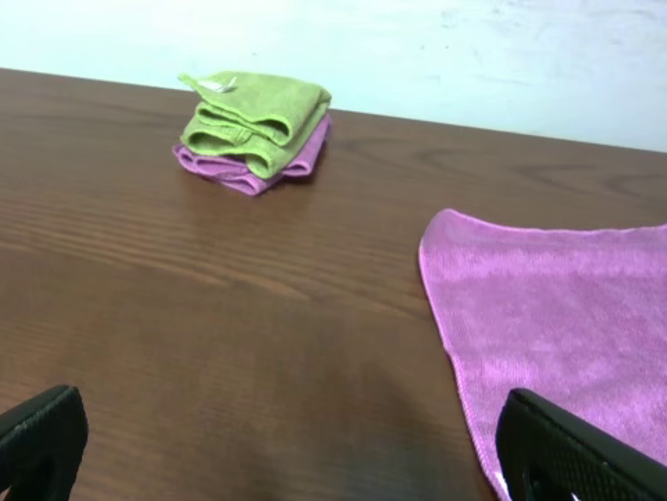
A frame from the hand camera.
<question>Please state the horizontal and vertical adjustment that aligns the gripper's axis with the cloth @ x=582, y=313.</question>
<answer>right: 8.7in and down: 4.6in</answer>
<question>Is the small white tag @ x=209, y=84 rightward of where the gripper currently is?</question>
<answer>no</answer>
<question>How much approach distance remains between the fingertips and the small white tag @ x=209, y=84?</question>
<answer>15.9in</answer>
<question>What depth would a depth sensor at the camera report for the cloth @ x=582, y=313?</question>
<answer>13.1in</answer>
